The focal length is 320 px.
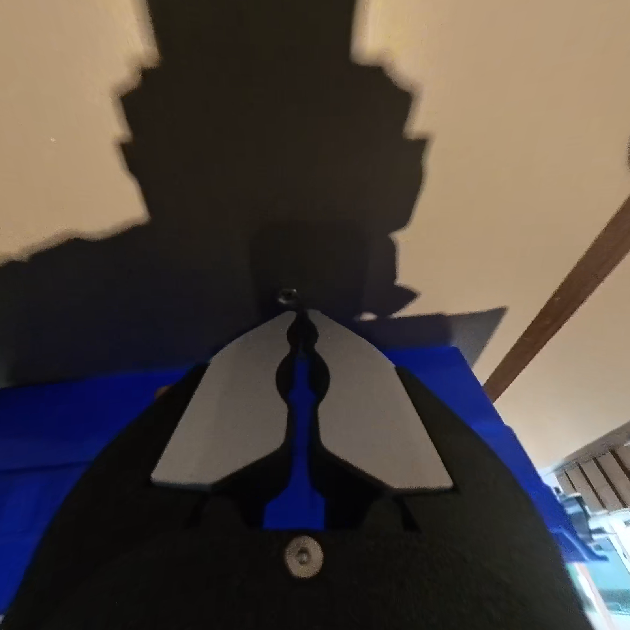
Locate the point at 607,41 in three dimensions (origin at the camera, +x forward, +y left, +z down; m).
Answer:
(0.089, -0.075, -0.070)

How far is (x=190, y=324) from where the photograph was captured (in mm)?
153

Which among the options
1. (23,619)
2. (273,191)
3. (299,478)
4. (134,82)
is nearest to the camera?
(23,619)

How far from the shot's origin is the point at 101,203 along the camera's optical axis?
10.5 cm

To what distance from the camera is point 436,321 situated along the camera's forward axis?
171 millimetres

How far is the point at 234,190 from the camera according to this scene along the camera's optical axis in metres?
0.11

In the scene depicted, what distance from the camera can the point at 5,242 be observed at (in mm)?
112

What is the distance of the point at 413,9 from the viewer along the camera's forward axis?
3.17 inches

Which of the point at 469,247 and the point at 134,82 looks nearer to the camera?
the point at 134,82

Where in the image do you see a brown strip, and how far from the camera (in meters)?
(579,283), 0.159 meters

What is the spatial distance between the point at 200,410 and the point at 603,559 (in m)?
0.14

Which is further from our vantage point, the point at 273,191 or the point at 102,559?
the point at 273,191

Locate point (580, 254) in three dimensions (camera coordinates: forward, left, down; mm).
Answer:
(145, -115, -25)

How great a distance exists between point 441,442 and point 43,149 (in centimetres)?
13.3

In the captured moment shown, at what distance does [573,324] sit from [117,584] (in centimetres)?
22.6

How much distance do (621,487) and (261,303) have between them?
2640 millimetres

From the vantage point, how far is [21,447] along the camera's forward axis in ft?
0.47

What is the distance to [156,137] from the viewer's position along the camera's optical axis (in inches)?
3.67
